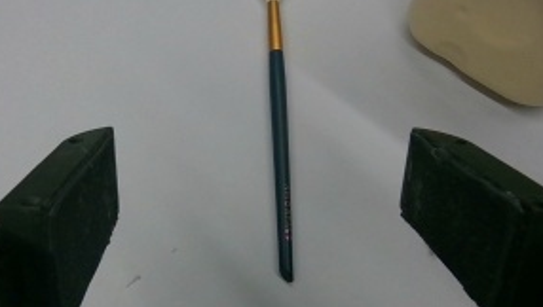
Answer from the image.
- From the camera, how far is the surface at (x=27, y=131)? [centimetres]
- 18.0 centimetres.
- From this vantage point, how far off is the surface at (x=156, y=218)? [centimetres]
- 16.8 centimetres.
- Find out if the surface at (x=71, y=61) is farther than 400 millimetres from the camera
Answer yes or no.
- No.
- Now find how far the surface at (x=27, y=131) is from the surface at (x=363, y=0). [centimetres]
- 18.8 centimetres.
